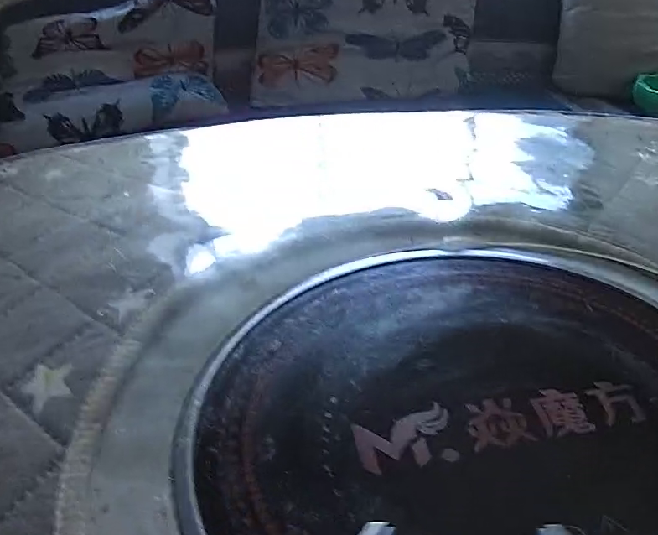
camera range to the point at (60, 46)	60 in
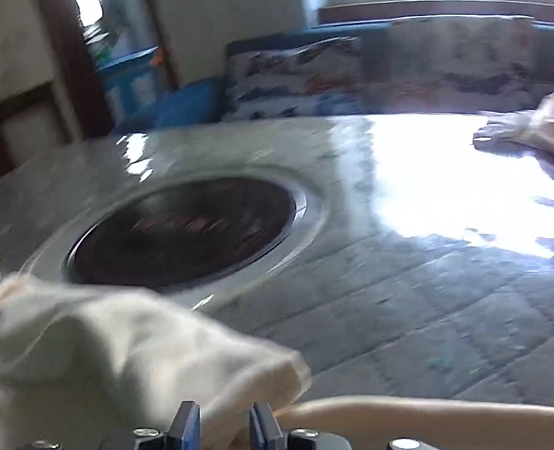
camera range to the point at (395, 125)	24 in
